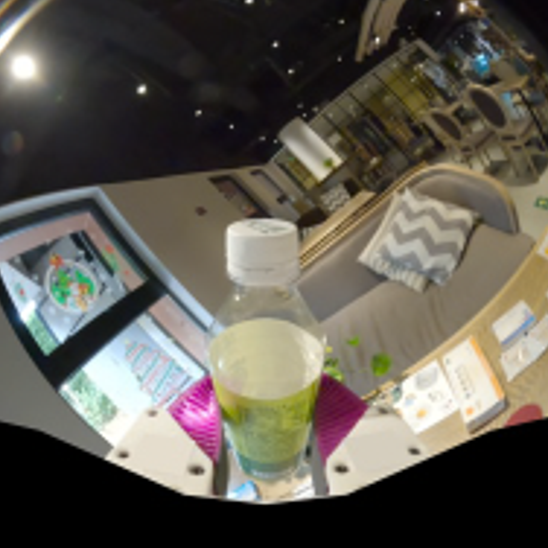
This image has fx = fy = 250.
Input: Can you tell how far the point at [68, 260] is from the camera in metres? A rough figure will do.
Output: 1.2
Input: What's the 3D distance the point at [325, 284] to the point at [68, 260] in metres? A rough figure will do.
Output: 1.6
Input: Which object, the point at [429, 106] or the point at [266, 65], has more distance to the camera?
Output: point at [429, 106]
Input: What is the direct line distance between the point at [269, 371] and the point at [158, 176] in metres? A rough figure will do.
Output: 3.0
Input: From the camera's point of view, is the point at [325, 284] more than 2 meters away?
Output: no
